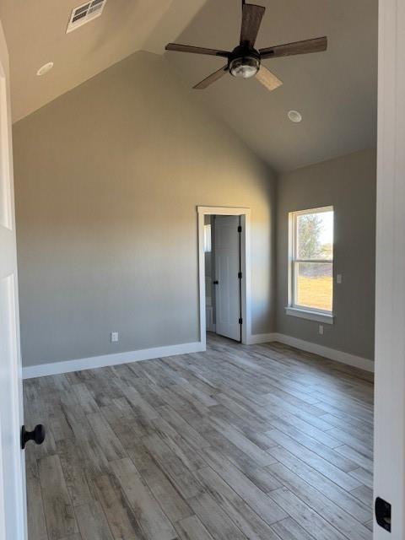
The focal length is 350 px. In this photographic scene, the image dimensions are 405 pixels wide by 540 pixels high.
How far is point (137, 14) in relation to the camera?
10.8ft

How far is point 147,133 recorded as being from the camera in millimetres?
5004

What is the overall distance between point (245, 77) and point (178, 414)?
3017mm

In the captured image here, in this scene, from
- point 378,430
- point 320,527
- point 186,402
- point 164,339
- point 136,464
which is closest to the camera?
point 378,430

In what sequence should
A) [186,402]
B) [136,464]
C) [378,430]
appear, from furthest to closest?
[186,402] → [136,464] → [378,430]

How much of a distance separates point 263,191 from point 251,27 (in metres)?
3.65

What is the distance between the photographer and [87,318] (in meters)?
4.71

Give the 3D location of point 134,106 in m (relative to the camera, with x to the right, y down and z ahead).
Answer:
(-0.94, -2.25, 4.88)

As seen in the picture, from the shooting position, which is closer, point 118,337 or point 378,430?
point 378,430

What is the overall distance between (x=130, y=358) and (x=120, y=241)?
1642 millimetres

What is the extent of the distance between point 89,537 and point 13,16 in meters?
2.76

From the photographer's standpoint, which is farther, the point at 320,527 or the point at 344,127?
the point at 344,127

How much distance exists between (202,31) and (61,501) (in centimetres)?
466

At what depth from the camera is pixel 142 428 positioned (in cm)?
316

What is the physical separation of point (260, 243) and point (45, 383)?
380 cm

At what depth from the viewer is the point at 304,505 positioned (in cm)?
218

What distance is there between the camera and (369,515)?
82.0 inches

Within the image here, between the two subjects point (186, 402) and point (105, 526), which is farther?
point (186, 402)

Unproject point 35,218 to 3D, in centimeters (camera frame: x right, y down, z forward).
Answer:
(-207, -64, 438)

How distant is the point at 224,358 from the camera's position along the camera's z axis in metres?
5.21

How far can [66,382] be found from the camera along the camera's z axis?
13.9 feet

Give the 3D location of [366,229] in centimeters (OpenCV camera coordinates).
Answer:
(208, -51, 449)

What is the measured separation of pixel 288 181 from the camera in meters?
5.77
